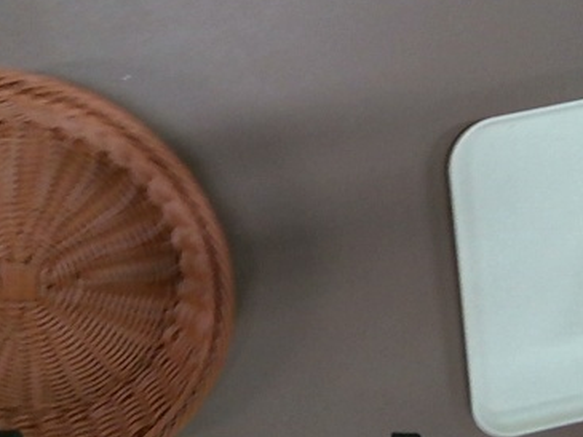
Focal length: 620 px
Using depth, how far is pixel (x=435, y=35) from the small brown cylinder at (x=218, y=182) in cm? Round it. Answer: can't see any small brown cylinder
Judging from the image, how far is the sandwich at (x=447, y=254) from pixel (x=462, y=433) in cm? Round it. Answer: not in view
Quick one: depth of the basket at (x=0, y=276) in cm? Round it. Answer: 42
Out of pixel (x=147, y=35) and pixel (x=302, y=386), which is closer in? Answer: pixel (x=147, y=35)
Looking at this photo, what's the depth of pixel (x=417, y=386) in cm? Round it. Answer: 50
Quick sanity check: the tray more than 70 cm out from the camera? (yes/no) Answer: no
